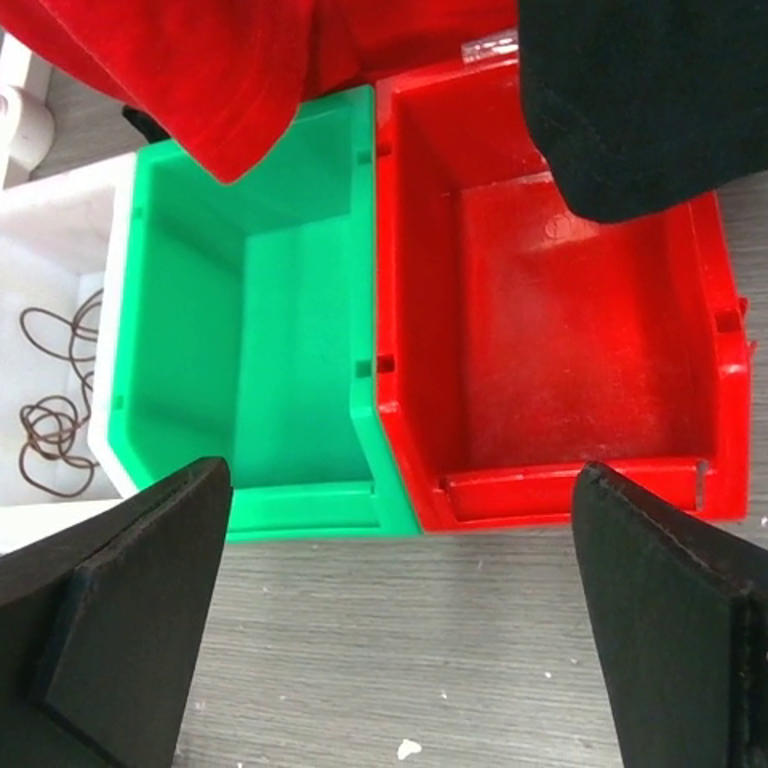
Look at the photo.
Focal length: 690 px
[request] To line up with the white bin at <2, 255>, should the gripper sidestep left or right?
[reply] Left.
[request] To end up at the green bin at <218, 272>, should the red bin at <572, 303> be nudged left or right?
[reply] Left.
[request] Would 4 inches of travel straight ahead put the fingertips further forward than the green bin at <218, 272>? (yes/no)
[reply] No.
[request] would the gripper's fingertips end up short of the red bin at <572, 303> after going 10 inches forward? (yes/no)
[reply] No.
